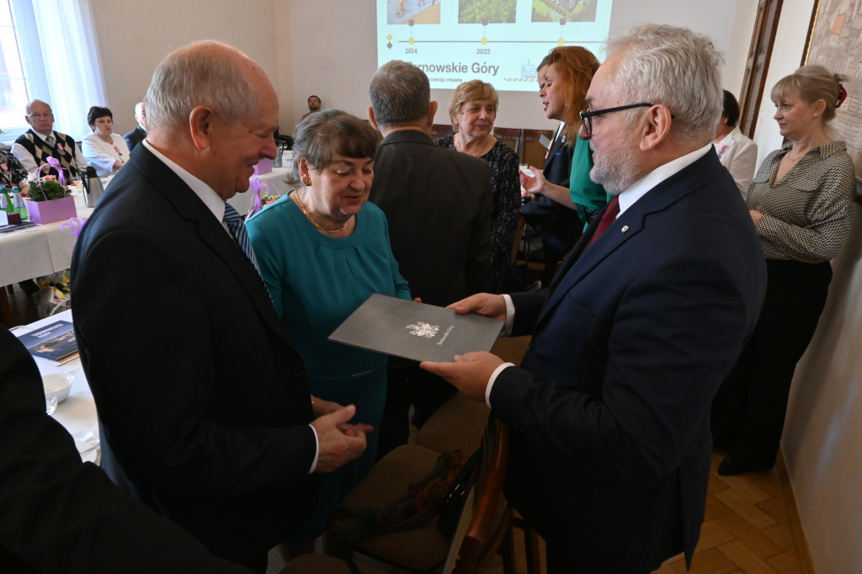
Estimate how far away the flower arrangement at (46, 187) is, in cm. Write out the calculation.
Edges: (26, 196), (70, 191)
True size ≈ 27.1 cm
Size in the image = √((70 − 26)² + (196 − 191)²) = 44 px
Focal length ≈ 530 px
Distance from the camera = focal length × true size ÷ size in the image = 530 × 27.1 ÷ 44 = 326.4 cm
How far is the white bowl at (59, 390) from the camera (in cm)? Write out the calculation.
Edges: (42, 379), (73, 379)
True size ≈ 8.0 cm
Size in the image = 73 − 42 = 31 px
Distance from the camera = focal length × true size ÷ size in the image = 530 × 8.0 ÷ 31 = 136.8 cm
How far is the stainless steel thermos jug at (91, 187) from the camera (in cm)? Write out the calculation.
Edges: (88, 166), (94, 206)
True size ≈ 28.6 cm
Size in the image = √((94 − 88)² + (206 − 166)²) = 40 px
Distance from the camera = focal length × true size ÷ size in the image = 530 × 28.6 ÷ 40 = 378.9 cm
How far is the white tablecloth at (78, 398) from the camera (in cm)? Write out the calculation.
Edges: (49, 316), (98, 464)
True size ≈ 38.5 cm
Size in the image = √((98 − 49)² + (464 − 316)²) = 156 px
Distance from the camera = focal length × true size ÷ size in the image = 530 × 38.5 ÷ 156 = 130.8 cm
